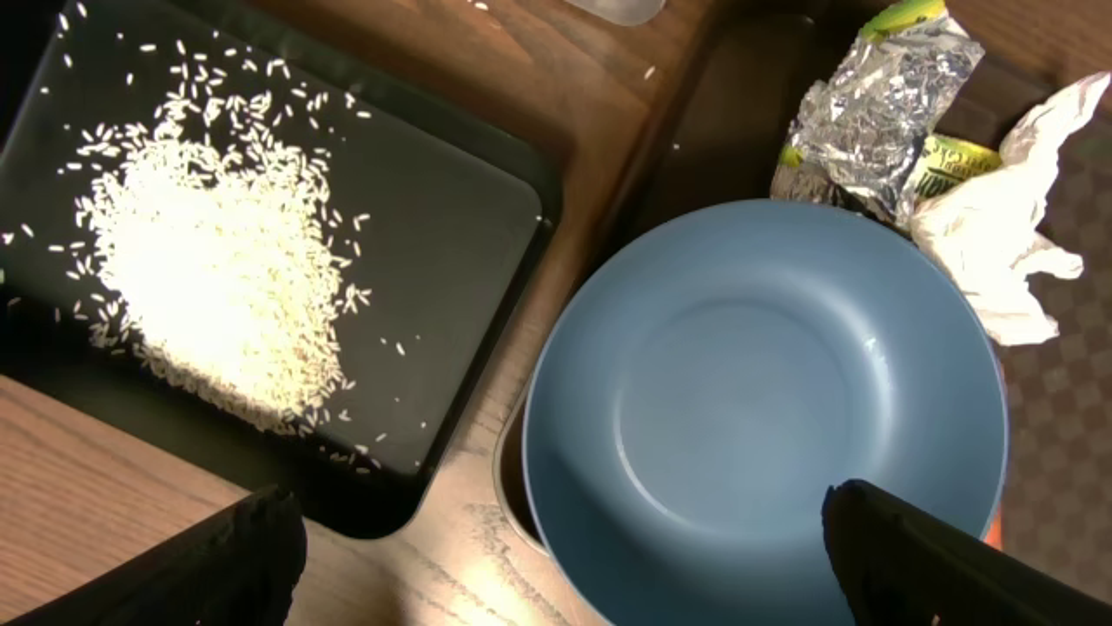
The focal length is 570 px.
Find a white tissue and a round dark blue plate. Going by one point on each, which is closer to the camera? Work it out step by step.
White tissue: at (975, 225), depth ~ 24.4 cm
Round dark blue plate: at (767, 367), depth ~ 27.7 cm
Depths: 24.4 < 27.7
Closer to the camera: white tissue
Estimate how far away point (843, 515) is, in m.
0.092
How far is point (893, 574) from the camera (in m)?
0.078
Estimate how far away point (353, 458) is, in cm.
28.0
